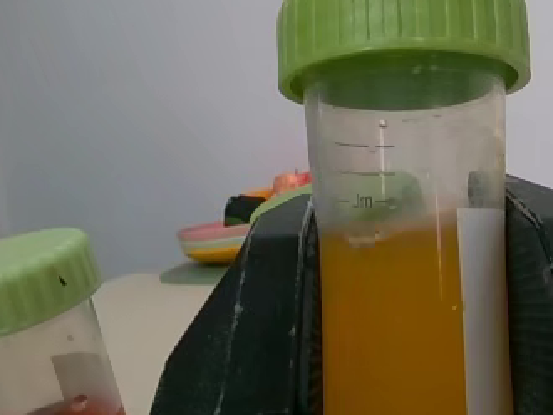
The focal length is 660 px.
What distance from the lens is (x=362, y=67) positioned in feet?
0.246

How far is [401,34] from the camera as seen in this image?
0.229 feet

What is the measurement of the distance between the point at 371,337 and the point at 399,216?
0.048 feet

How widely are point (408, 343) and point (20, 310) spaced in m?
0.092

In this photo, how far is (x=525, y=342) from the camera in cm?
7.6

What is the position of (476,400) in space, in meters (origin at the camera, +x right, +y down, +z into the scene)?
(0.024, 0.023, 0.078)

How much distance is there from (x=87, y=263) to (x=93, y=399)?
0.095 ft

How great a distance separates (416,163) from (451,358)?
2.3cm

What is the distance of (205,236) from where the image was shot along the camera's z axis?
75.1cm

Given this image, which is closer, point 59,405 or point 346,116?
point 346,116

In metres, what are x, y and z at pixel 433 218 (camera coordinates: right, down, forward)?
(0.018, 0.001, 0.076)

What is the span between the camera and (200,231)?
80.3 cm

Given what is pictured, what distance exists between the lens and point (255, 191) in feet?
2.763

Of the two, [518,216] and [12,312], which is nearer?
[518,216]

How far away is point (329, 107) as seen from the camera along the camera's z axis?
8.0 centimetres

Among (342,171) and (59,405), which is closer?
(342,171)

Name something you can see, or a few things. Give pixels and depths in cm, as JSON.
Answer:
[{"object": "green cap", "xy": [404, 25], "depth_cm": 7.0}]

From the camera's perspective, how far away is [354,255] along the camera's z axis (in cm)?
7.9
